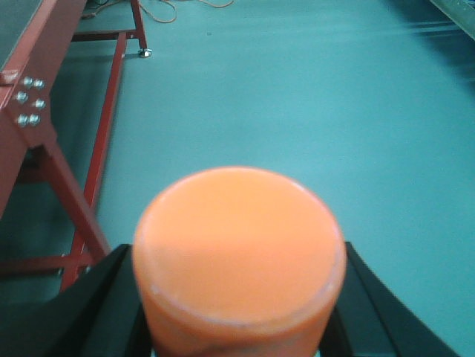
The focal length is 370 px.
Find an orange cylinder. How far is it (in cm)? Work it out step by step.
Position in the image: (239, 246)
Opposite edges: (133, 261), (346, 261)
Span in pixels = 346 − 133 = 213 px
Real span ≈ 5.4 cm
Distance from the camera = focal length × real span ÷ span in pixels = 370 × 5.4 ÷ 213 = 9.4 cm
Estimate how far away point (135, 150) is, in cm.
154.8
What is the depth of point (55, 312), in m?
0.093
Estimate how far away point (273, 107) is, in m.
1.742
